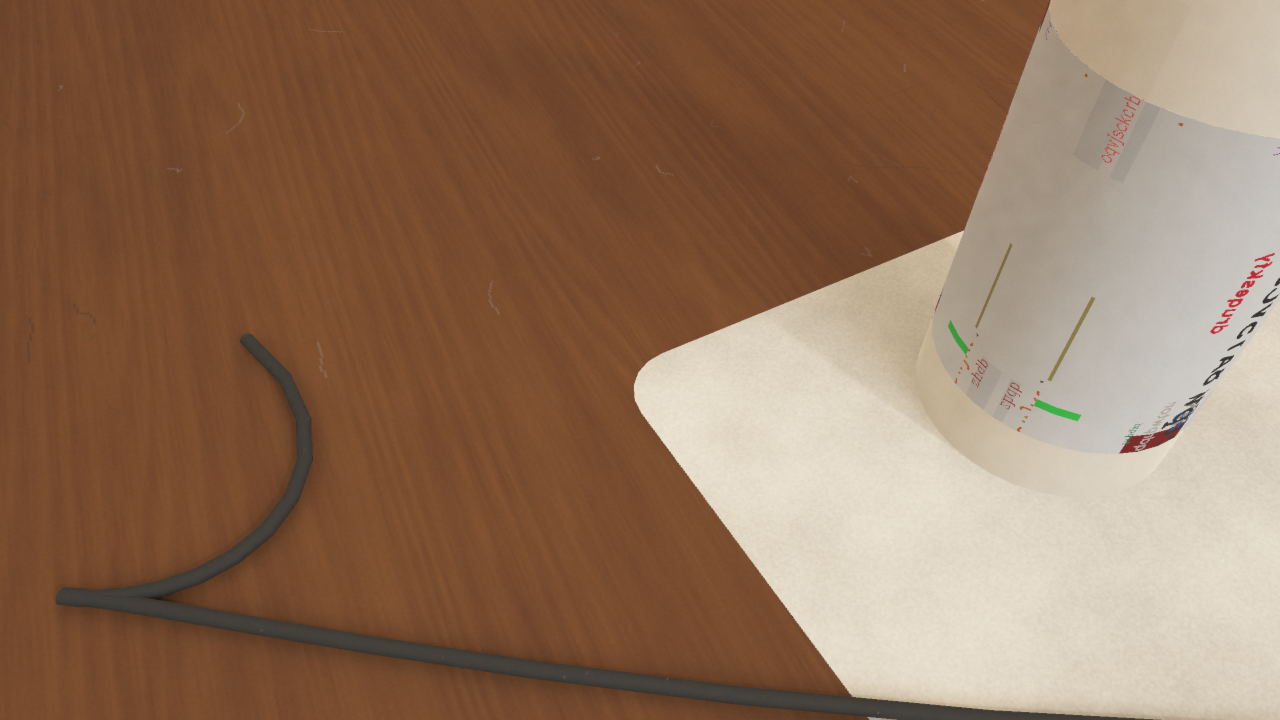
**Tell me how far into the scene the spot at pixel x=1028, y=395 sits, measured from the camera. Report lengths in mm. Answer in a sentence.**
The spot at pixel x=1028, y=395 sits about 185 mm away.

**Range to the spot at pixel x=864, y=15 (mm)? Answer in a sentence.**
I'd estimate 335 mm.

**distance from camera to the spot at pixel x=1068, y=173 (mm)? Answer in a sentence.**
It's roughly 156 mm from the lens.

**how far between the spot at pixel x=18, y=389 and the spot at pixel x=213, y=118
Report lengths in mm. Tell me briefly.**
Looks like 105 mm.

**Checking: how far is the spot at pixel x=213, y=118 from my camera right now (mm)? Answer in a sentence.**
The depth is 279 mm.

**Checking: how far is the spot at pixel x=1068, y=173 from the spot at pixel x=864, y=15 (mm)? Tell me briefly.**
roughly 201 mm

